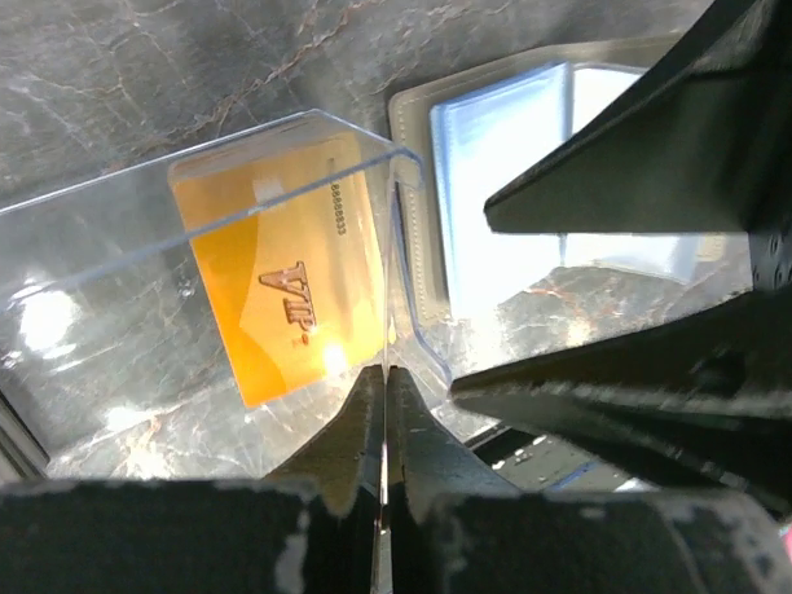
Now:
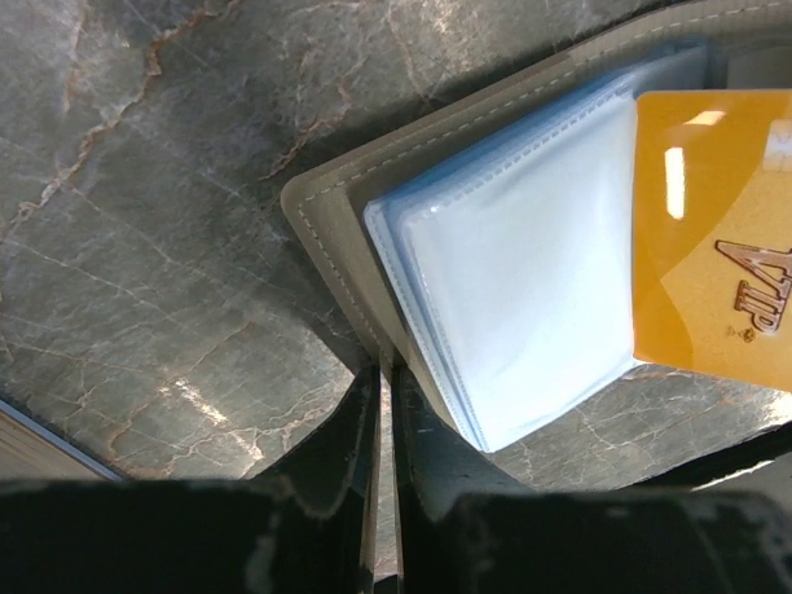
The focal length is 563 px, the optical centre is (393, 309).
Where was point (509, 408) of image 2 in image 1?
[477, 270]
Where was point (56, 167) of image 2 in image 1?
[282, 62]
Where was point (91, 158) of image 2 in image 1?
[299, 61]
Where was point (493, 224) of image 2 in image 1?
[482, 129]
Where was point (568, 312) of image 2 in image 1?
hidden
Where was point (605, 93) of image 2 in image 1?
[525, 76]
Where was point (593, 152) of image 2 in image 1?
[522, 103]
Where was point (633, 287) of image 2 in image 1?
hidden
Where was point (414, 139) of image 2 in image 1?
[444, 85]
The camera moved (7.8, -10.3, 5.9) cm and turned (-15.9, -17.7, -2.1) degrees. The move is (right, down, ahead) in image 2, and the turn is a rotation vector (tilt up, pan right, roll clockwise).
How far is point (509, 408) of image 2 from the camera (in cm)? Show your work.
In image 1: (477, 270)
Lens distortion: small
Without the rotation = (477, 270) rotated by (15.9, 17.7, 2.1) degrees = (688, 98)
Shift in y = 98 - 408 = -310 px
Pixels from centre = 98 - 309 = -211 px
Depth = (focal length * move down - pixels from centre * move ahead) / shift = (563 * (-10.3) - (-211) * 5.9) / (-310) = (-5798.9 - (-1244.9)) / (-310) = -4554 / (-310) = 14.7 cm
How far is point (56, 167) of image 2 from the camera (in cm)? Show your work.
In image 1: (282, 62)
Lens distortion: small
Without the rotation = (282, 62) rotated by (15.9, 17.7, 2.1) degrees = (469, -154)
Shift in x = 469 - 56 = 413 px
Pixels from centre = 469 - 393 = 76 px
Depth = (focal length * move right - pixels from centre * move ahead) / shift = (563 * 7.8 - 76 * 5.9) / 413 = (4391.4 - 448.4) / 413 = 3943 / 413 = 9.5 cm
